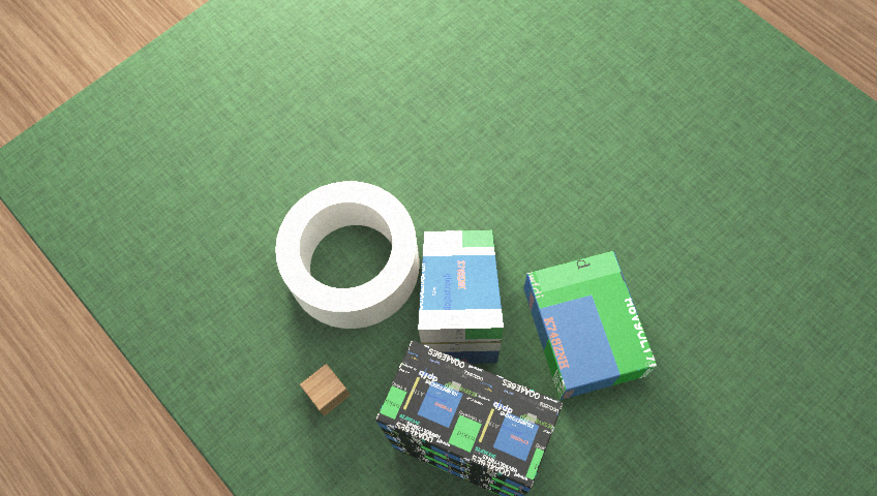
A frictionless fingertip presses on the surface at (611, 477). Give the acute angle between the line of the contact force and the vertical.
~0°.

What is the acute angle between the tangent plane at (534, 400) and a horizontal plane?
~0°.

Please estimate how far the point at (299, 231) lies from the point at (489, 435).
~249 mm.

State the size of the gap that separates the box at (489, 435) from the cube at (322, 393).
~50 mm.

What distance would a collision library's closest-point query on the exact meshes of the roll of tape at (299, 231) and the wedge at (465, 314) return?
~5 mm.

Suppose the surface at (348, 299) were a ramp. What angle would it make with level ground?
~0°.

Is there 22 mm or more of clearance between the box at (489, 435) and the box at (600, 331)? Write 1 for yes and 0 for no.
1

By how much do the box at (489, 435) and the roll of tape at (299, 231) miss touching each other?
~64 mm.

